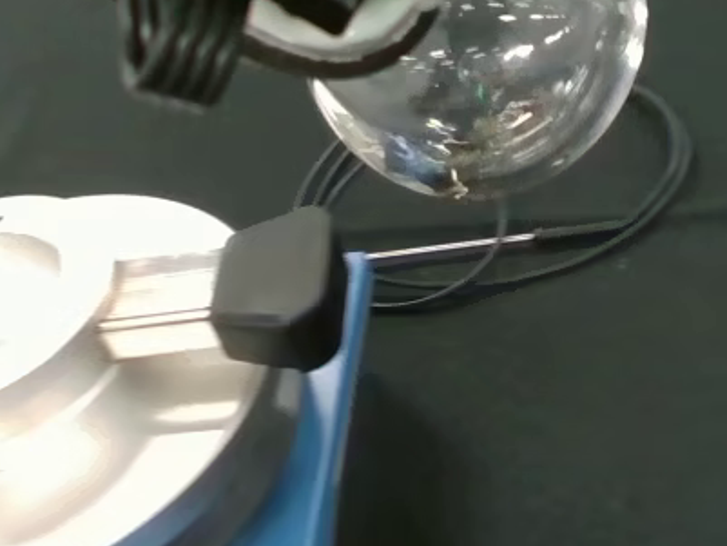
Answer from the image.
> What's the depth to the spot at (564, 401)? No need to be exact. Use a full sentence.
The range from the camera to the spot at (564, 401) is 0.38m.
> So is the spot at (247, 430) further from the camera than 0.66m, would you say?
No
> How far is the spot at (452, 416) from me, looking through this camera? No need to be exact. Use a full sentence.
The spot at (452, 416) lies at roughly 0.38m from the camera.
